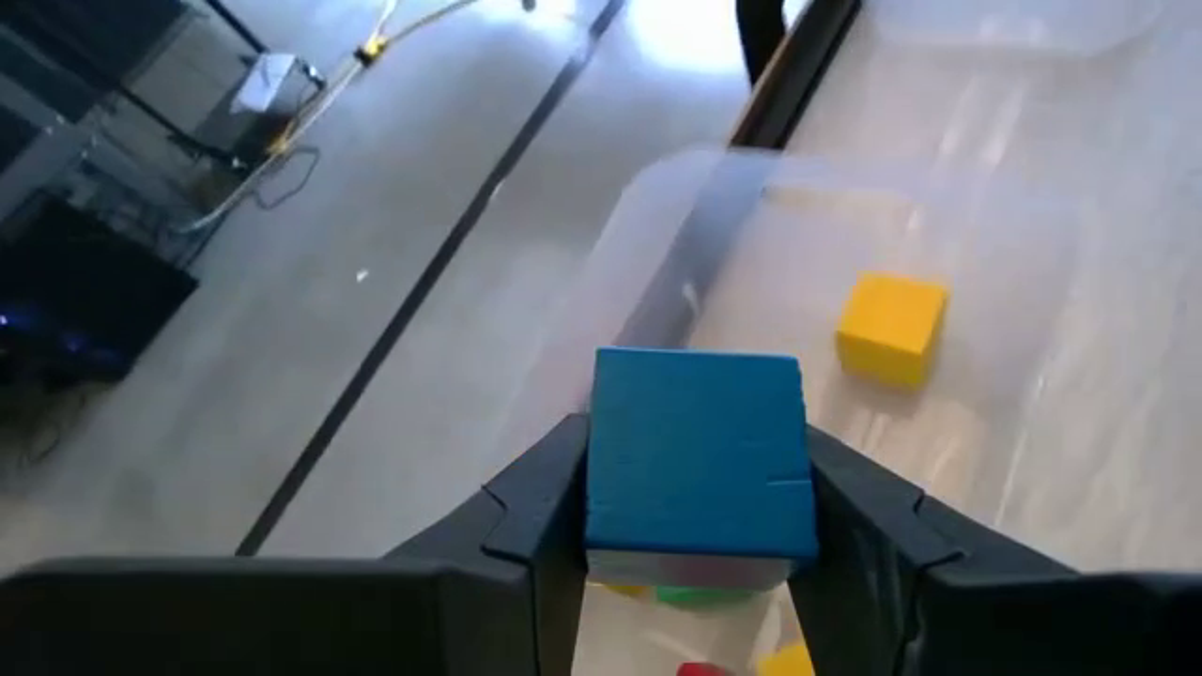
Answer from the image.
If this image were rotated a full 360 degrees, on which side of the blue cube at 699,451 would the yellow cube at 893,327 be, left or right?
right

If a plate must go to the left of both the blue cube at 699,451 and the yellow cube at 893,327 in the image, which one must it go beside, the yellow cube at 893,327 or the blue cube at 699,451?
the blue cube

